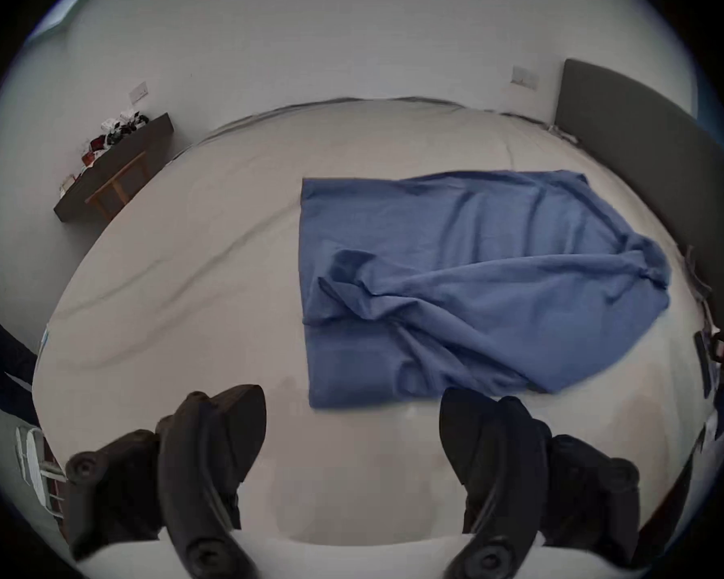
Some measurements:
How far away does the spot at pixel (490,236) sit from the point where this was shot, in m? That's 0.244 m.
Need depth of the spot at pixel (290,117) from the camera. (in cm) That's 70.9 cm.
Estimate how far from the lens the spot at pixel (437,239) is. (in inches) The depth is 9.7 in.
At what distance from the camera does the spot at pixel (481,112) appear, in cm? Maybe 76.8 cm.
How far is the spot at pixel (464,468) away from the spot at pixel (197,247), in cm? Looks like 36.8 cm.
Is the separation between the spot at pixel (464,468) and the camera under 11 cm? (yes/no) Yes
